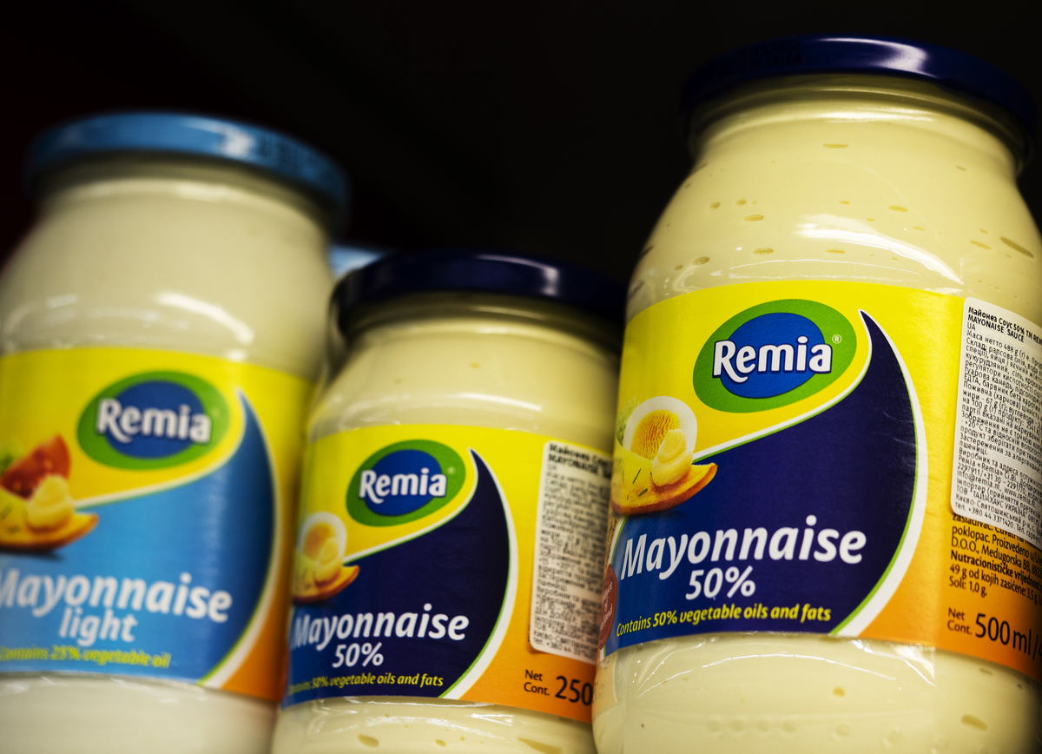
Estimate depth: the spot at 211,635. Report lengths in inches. 17.7 in.
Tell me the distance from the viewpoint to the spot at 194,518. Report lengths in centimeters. Its depth is about 45.6 cm.
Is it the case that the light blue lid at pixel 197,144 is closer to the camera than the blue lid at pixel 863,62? nope
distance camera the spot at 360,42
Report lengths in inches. Somewhere near 26.3 in.
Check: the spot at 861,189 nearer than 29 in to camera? yep
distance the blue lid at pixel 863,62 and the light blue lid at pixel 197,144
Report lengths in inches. My estimate is 7.6 in.
